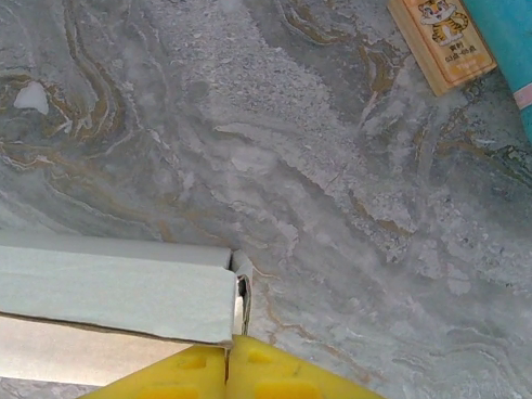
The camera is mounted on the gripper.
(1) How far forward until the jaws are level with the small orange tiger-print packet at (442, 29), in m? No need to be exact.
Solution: around 0.17 meters
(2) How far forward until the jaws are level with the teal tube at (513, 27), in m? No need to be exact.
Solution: around 0.15 meters
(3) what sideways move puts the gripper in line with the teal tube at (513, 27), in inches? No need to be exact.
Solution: 6 inches to the right
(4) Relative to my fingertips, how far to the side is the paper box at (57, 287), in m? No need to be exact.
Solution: 0.04 meters to the left
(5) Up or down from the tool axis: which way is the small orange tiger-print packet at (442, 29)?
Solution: up
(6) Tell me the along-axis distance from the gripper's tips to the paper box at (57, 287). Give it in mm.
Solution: around 17 millimeters
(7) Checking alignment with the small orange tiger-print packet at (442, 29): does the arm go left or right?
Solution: right
